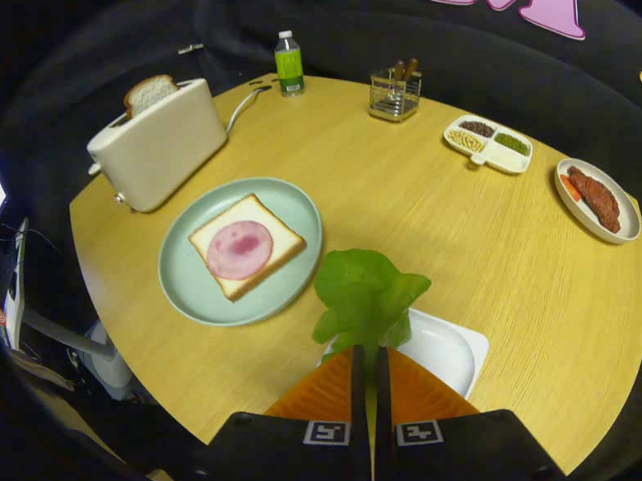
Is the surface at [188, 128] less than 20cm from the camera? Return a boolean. False
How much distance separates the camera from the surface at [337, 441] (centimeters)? Roughly 6.0cm
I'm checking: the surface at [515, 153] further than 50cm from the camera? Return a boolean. False
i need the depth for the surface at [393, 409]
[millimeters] Roughly 82mm
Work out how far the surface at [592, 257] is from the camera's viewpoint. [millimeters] Roughly 226mm
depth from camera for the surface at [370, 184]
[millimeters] Roughly 370mm
